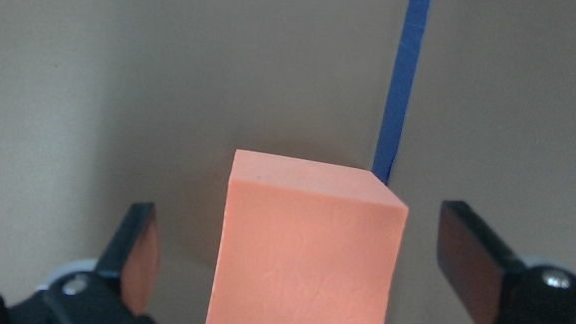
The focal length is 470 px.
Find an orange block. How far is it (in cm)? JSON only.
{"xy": [313, 229], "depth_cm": 15.8}
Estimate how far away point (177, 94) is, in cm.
21.4
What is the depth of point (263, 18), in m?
0.21
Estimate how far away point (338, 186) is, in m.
0.17
